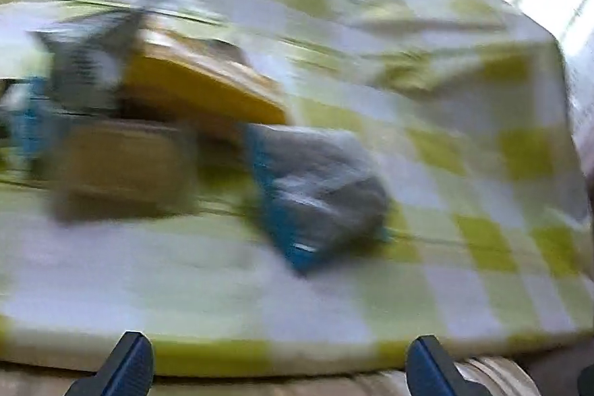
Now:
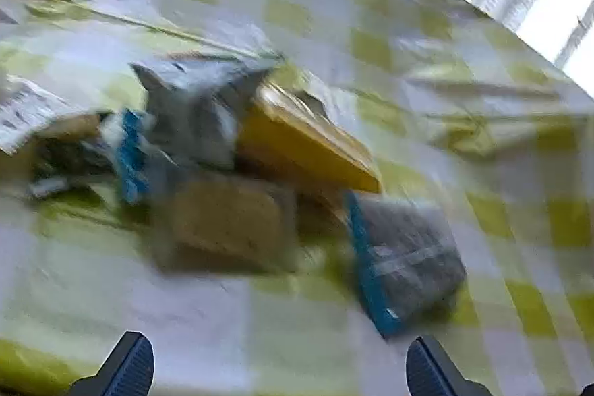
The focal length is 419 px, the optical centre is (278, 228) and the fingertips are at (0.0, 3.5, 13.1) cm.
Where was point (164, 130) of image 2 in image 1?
[58, 86]
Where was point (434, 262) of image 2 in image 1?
[351, 191]
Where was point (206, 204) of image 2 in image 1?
[91, 149]
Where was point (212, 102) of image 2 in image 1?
[91, 49]
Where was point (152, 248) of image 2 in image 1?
[52, 202]
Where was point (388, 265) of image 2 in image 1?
[296, 196]
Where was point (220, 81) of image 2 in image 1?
[103, 29]
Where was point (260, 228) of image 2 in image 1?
[149, 168]
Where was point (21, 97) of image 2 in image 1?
out of view
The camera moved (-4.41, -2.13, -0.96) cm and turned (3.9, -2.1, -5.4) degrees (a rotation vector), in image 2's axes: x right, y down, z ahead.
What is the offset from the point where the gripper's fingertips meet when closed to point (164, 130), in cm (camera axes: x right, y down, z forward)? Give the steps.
In image 1: (58, 86)
Lens distortion: too large to triangulate
Estimated depth ≈ 20.9 cm
Right of the camera ≈ -6.0 cm
Down from the camera ≈ -5.1 cm
Offset = (right, down, depth) - fingertips = (-6.0, -5.1, 20.9) - (0.0, 3.5, 13.1) = (-6.0, -8.6, 7.8) cm
Would closing now pinch that exact spot? no
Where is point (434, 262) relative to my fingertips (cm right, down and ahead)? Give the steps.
In image 1: (351, 191)
Lens distortion: too large to triangulate
Estimated depth ≈ 24.2 cm
Right of the camera ≈ 9.5 cm
Down from the camera ≈ 2.1 cm
Offset = (right, down, depth) - fingertips = (9.5, 2.1, 24.2) - (0.0, 3.5, 13.1) = (9.5, -1.4, 11.1) cm
Would closing now pinch that exact spot? no
